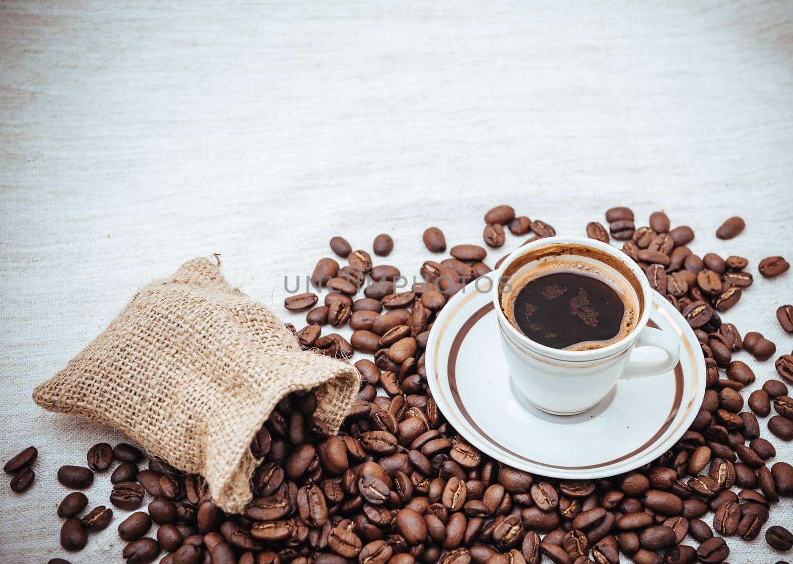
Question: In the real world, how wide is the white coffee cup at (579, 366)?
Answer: 0.065 m

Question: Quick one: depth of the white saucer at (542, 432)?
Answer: 0.377 m

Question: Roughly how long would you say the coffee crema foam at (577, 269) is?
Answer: 0.052 m

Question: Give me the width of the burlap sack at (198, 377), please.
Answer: 0.096 m

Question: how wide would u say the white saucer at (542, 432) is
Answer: 0.108 m

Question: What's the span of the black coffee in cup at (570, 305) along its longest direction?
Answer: 0.053 m

